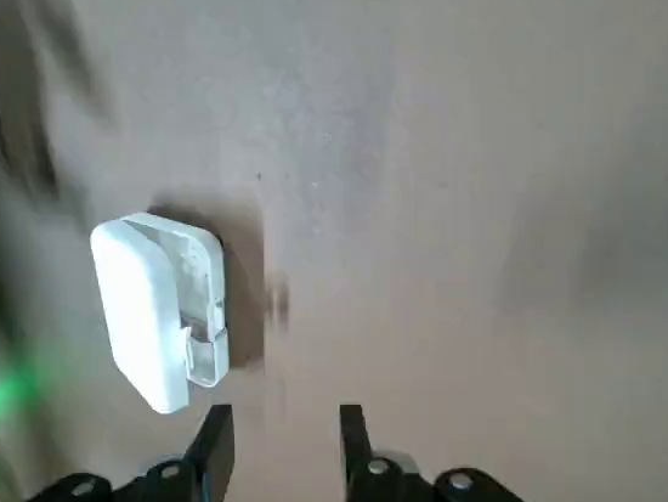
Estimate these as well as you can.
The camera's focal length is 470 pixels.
* **the box at (154, 310) distance from lens:** 25.3 cm.
* **lens-to-surface at (431, 116) distance:** 19.6 cm.
* **the box at (154, 310) → the surface at (190, 202) length:** 6.6 cm.
* **the surface at (577, 159) z distance from camera:** 17.9 cm.
